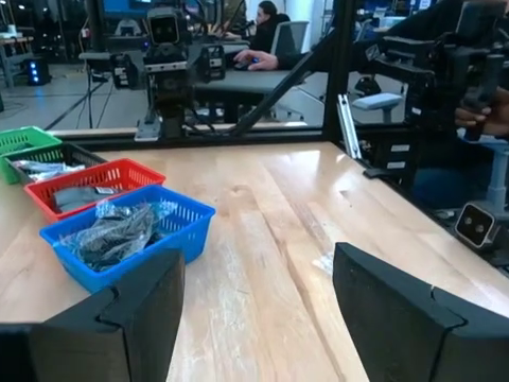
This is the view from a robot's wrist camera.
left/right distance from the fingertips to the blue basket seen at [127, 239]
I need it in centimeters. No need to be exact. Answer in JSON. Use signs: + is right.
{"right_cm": -11}
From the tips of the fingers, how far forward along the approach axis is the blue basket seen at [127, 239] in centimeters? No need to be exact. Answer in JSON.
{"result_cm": 21}
